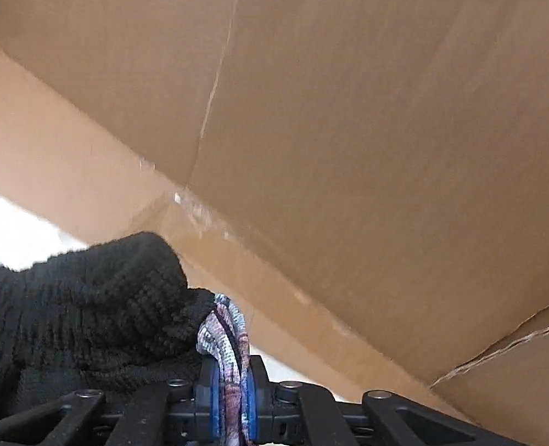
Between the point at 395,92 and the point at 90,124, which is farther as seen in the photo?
the point at 90,124

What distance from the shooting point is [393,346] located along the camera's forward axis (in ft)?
0.778

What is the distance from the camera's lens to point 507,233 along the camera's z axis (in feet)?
0.516

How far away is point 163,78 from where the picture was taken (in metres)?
0.232

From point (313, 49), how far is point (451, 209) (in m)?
0.093

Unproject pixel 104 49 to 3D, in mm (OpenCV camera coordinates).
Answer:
(-113, -123, 246)

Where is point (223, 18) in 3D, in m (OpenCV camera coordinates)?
(-0.023, -0.104, 0.187)

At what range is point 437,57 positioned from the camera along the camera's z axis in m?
0.142

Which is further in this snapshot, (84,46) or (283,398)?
(84,46)

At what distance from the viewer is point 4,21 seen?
0.295 m

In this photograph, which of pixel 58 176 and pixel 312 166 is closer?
pixel 312 166

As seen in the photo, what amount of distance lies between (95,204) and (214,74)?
0.114 m

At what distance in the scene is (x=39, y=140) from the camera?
0.267 m

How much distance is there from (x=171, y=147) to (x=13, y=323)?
0.551ft

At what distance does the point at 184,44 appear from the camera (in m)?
0.210

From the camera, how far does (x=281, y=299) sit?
24.8cm

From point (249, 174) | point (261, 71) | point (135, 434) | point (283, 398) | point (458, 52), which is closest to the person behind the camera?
point (135, 434)

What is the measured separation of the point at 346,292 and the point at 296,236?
0.145 ft

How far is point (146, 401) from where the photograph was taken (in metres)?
0.083

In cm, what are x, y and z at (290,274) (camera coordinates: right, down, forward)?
(1.0, 3.2, 25.5)

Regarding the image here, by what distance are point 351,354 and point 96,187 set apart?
19.8 centimetres

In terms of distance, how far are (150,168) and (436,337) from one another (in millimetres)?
218

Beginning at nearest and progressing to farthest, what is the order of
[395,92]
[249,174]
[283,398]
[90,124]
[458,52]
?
[283,398]
[458,52]
[395,92]
[249,174]
[90,124]
